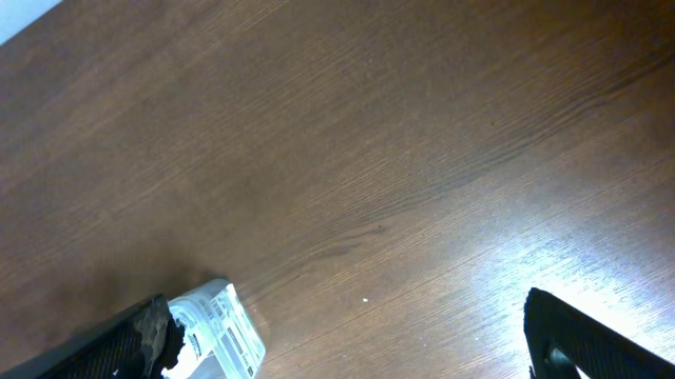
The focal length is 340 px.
[request] does point 153,346 sit closer to the lens than point 672,139 does
[reply] yes
[request] When you look at this photo, can you tell me which of the two, point 105,334 or point 239,195, is positioned farther away from the camera that took it? Tell me briefly.
[reply] It would be point 239,195.
[request] Please verify whether the lens is less than 820 mm from point 653,43.
[reply] yes
[request] Distance between point 105,334 and point 435,107 please
Tell me briefly.
[reply] About 365 mm apart.
